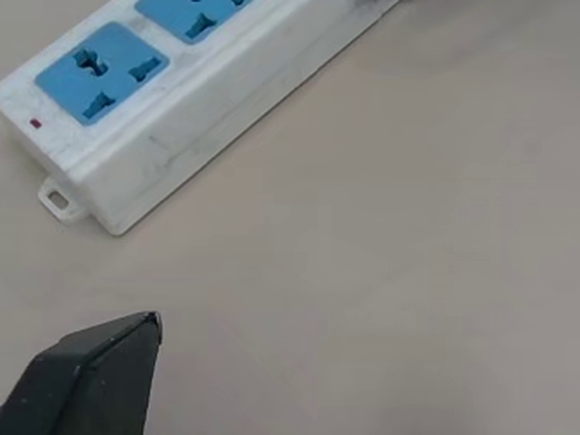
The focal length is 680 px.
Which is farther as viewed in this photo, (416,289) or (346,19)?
(346,19)

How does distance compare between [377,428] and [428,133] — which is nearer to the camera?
[377,428]

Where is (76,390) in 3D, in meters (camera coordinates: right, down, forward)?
(-0.023, 0.018, 0.071)

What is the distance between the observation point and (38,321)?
0.705ft

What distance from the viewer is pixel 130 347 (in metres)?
0.090

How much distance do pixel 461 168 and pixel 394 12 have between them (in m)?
0.077

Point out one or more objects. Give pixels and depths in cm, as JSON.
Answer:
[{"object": "strip", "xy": [195, 31], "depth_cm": 22.2}]

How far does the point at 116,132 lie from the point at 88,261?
48 mm

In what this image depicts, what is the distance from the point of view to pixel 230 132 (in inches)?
9.06

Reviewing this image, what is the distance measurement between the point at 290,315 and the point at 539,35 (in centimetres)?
13.3

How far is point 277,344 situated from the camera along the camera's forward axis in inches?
7.59

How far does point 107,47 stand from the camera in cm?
22.3

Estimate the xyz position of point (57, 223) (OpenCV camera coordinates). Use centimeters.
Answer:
(-7.8, 0.2, 23.4)

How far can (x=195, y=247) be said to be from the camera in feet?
0.719

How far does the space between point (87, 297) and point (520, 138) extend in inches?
5.77

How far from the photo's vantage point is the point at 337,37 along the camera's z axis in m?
0.244

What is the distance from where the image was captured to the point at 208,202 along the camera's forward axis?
0.228 m
